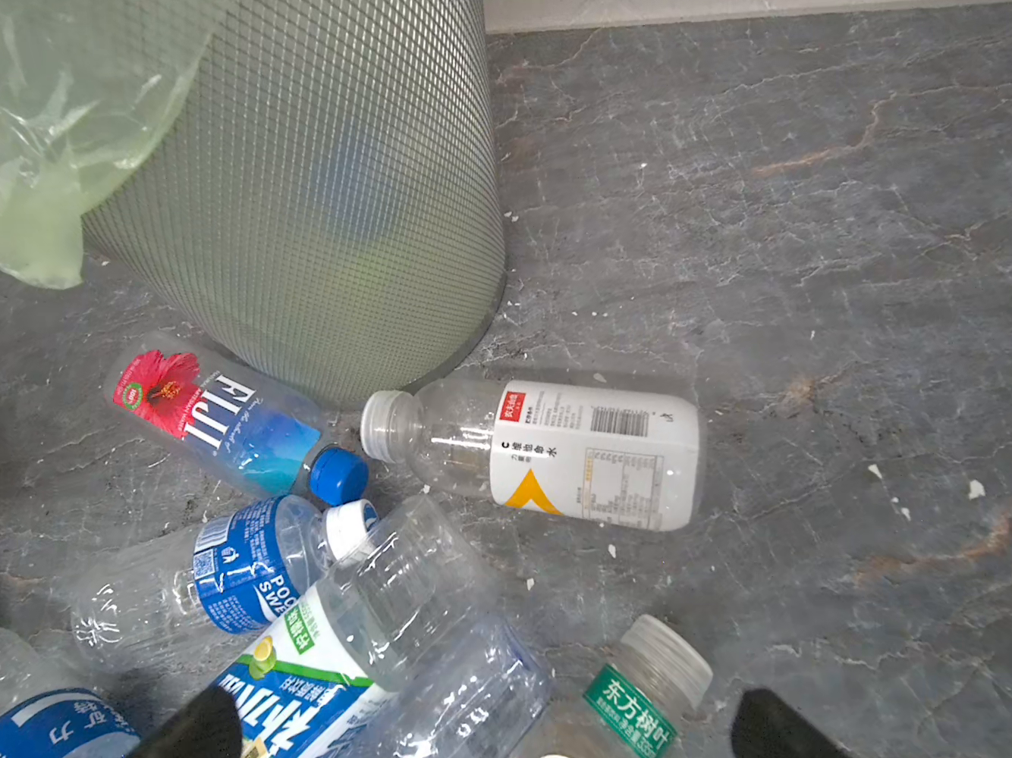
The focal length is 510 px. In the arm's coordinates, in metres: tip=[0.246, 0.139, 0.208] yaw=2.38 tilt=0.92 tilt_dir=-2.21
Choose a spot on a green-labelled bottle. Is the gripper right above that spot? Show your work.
Green-labelled bottle: pixel (627, 724)
Where the gripper would land: (557, 692)
Offset right in the image ≈ 0.033 m
Offset up in the image ≈ -0.011 m
Image right, in the arm's axes = (cos(yaw), sin(yaw)) = (cos(2.38), sin(2.38)) = (-0.724, 0.690)
Image up, in the arm's axes = (-sin(yaw), cos(yaw)) = (-0.690, -0.724)
Move = offset right × image right + offset up × image up = 0.033 × (-0.724, 0.690) + (-0.011) × (-0.690, -0.724) = (-0.016, 0.031) m
Target = tip + move = (0.246, 0.139) + (-0.016, 0.031) = (0.230, 0.170) m
Length of the move = √((-0.016)² + 0.031²) = 0.035 m
Lined up (within 0.02 m)? 0.035 ≥ 0.02, so no
